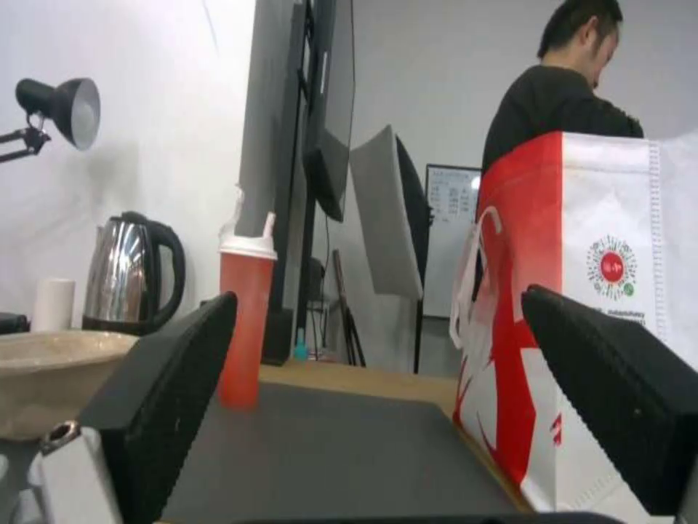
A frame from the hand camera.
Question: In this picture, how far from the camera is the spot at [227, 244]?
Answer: 510 mm

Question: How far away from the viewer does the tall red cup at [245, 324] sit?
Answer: 513 mm

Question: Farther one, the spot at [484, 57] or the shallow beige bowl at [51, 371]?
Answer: the spot at [484, 57]

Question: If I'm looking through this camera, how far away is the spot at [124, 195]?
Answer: 947 mm

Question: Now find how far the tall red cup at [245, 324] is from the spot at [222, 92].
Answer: 635 mm

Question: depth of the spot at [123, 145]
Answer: 951 mm

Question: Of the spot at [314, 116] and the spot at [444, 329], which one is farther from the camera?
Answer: the spot at [444, 329]

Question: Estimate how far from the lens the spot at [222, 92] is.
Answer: 953 mm

